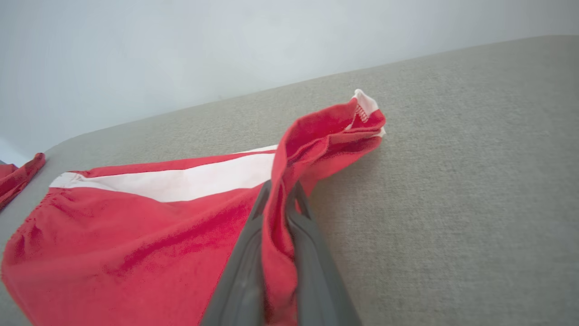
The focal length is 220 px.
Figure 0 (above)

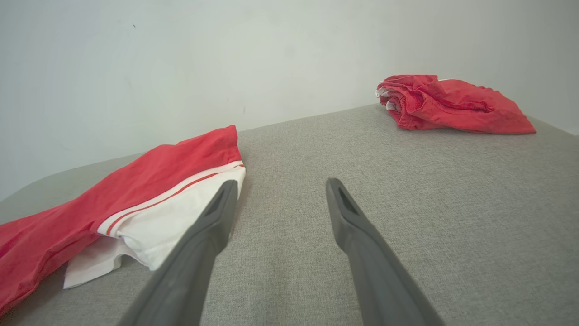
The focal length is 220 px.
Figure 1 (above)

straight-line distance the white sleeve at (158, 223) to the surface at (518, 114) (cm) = 42
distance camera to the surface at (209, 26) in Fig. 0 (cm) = 41
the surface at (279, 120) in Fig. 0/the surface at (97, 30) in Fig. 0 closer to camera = surface at (279, 120) in Fig. 0
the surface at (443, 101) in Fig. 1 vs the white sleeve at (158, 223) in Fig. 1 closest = white sleeve at (158, 223) in Fig. 1
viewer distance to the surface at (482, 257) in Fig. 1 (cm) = 15
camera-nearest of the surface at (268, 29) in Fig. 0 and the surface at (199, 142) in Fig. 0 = surface at (199, 142) in Fig. 0
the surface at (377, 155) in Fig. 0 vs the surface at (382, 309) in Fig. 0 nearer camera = surface at (382, 309) in Fig. 0
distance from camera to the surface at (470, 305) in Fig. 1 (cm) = 13
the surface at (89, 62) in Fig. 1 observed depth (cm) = 53
